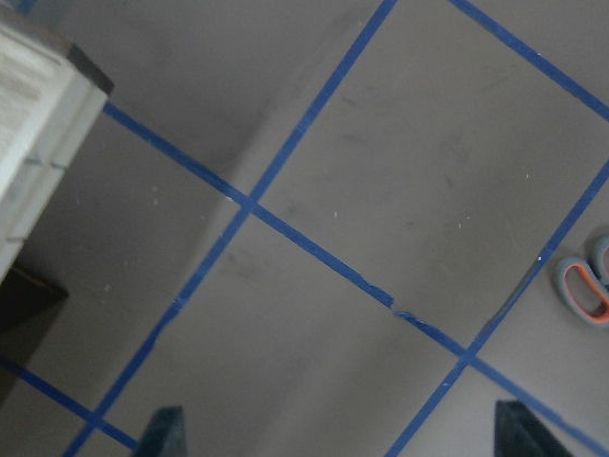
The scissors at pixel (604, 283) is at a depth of 17.6 inches.
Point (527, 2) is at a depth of 16.7 inches.
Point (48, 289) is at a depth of 17.0 inches.
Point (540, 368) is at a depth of 18.1 inches.
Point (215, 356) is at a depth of 17.7 inches.
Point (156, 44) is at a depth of 16.5 inches.
